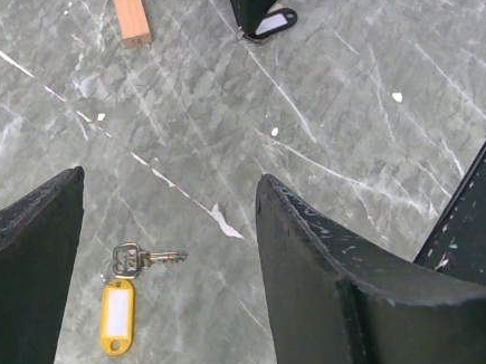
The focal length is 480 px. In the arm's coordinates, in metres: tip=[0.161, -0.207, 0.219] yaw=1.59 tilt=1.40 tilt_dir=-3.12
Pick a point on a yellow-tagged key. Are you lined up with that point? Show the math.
Yellow-tagged key: pixel (118, 290)
Where the gripper would land if lowered straight down: (193, 299)
Error right in the picture: about -0.052 m
Error up in the picture: about 0.005 m
Picture right, in the arm's axes = (cos(yaw), sin(yaw)) = (cos(1.59), sin(1.59)) = (-0.019, 1.000)
Picture up, in the arm's axes = (-sin(yaw), cos(yaw)) = (-1.000, -0.019)
Move = error right * picture right + error up * picture up = -0.052 * (-0.019, 1.000) + 0.005 * (-1.000, -0.019) = (-0.004, -0.052) m
Goal = tip + move = (0.161, -0.207) + (-0.004, -0.052) = (0.157, -0.259) m
Length of the move = sqrt((-0.004)^2 + (-0.052)^2) = 0.052 m
Lined up (within 0.02 m)? 0.052 >= 0.02, so no
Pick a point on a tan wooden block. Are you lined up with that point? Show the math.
Tan wooden block: pixel (132, 17)
Where the gripper would land if lowered straight down: (193, 299)
Error right in the picture: about -0.054 m
Error up in the picture: about 0.236 m
Picture right, in the arm's axes = (cos(yaw), sin(yaw)) = (cos(1.59), sin(1.59)) = (-0.019, 1.000)
Picture up, in the arm's axes = (-sin(yaw), cos(yaw)) = (-1.000, -0.019)
Move = error right * picture right + error up * picture up = -0.054 * (-0.019, 1.000) + 0.236 * (-1.000, -0.019) = (-0.235, -0.058) m
Goal = tip + move = (0.161, -0.207) + (-0.235, -0.058) = (-0.074, -0.265) m
Length of the move = sqrt((-0.235)^2 + (-0.058)^2) = 0.242 m
Lined up (within 0.02 m)? 0.242 >= 0.02, so no
